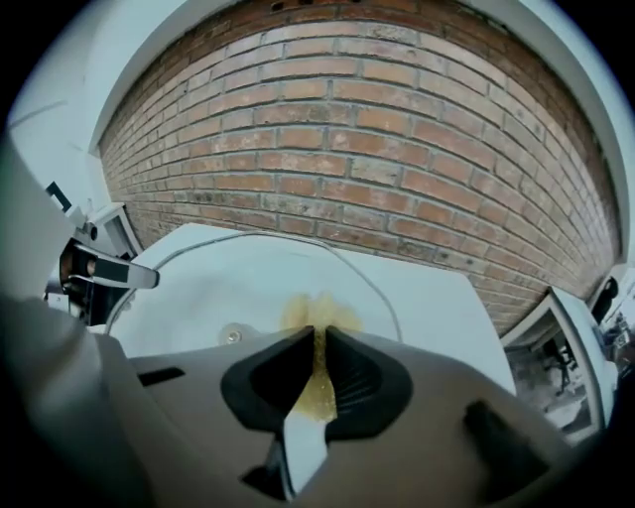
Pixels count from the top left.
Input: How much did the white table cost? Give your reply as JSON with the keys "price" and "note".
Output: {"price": null, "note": "The photo can't show what the table cost."}
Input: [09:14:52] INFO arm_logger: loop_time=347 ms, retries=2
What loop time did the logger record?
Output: 347 ms
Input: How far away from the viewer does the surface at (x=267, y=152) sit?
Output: 339 mm.
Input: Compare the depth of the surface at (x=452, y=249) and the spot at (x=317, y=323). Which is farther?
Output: The surface at (x=452, y=249).
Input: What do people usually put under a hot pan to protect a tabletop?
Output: A trivet
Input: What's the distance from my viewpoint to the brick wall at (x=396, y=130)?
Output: 250 mm.
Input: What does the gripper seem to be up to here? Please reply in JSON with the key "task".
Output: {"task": "holding or picking up a yellowish item over a white surface"}
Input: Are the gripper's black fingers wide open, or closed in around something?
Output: Closed in around something
